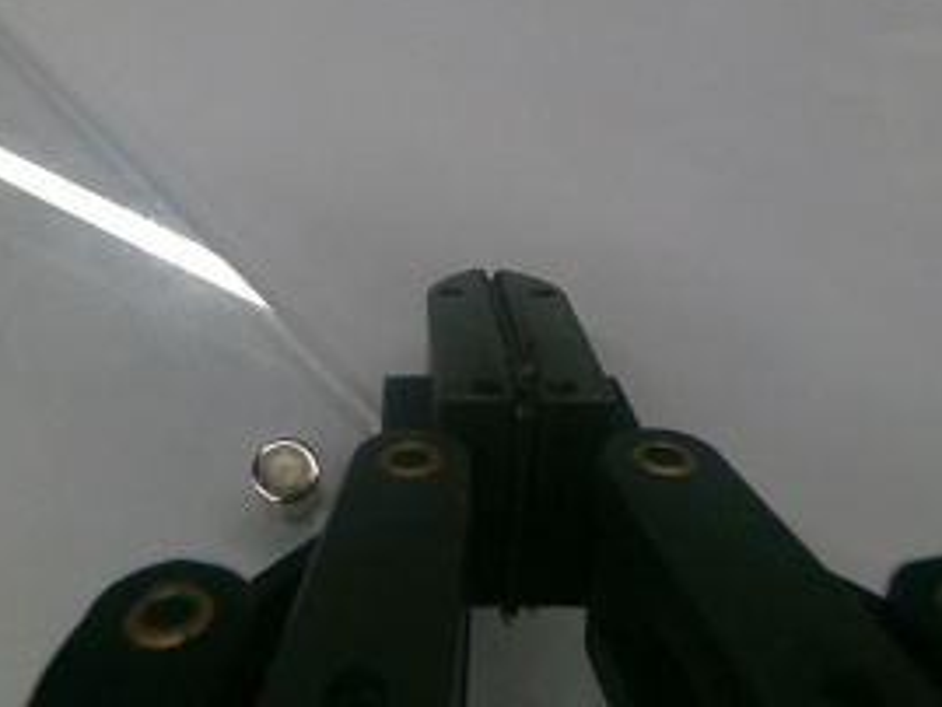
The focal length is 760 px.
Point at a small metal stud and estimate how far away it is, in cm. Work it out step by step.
Position in the image: (285, 477)
Edge pixels: (267, 449), (311, 508)
Size in the image = √((311 - 267)² + (508 - 449)²) = 74 px
Actual size ≈ 1.0 cm
Depth = focal length × actual size / size in the image = 760 × 1.0 / 74 = 10.3 cm
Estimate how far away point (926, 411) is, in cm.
12.3
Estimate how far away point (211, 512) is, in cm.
10.4
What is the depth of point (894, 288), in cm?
13.5
